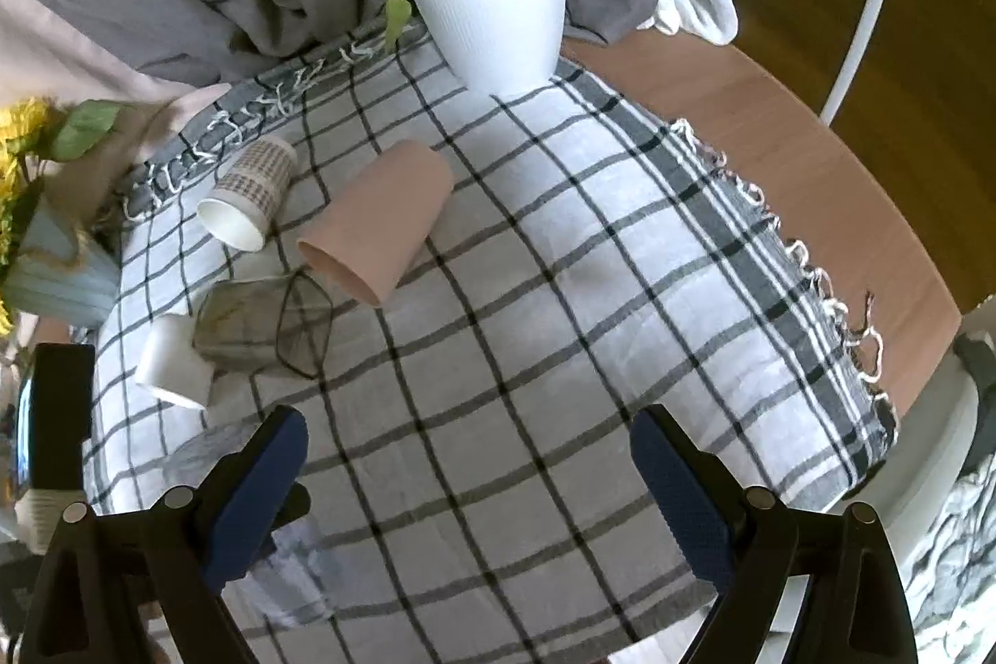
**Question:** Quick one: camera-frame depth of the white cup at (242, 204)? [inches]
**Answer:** I'd say 11.9 inches.

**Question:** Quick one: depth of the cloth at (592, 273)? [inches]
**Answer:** I'd say 10.9 inches.

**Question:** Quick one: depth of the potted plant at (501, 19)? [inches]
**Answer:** I'd say 11.1 inches.

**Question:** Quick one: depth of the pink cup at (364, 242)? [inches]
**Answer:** I'd say 9.9 inches.

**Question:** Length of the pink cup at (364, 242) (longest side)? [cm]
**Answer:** I make the pink cup at (364, 242) about 11.8 centimetres.

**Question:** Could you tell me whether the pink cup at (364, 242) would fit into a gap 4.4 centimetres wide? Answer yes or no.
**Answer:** No

